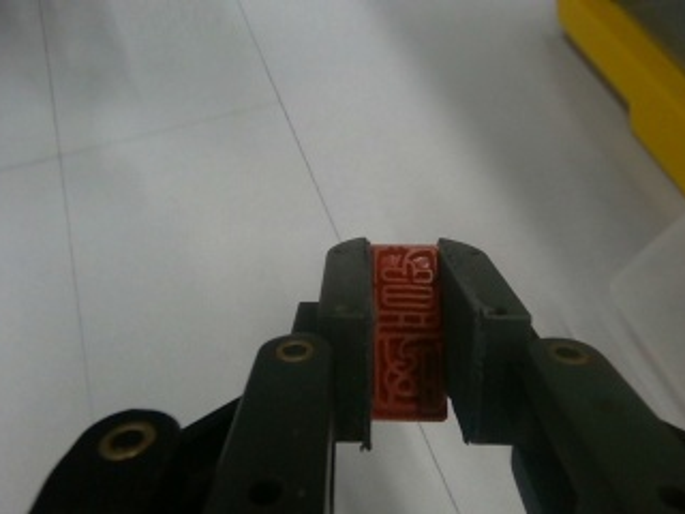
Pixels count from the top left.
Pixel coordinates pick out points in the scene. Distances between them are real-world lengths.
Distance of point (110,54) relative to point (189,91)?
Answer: Approx. 46 mm.
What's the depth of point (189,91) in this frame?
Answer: Approx. 209 mm.
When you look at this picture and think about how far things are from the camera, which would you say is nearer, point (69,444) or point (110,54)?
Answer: Point (69,444).
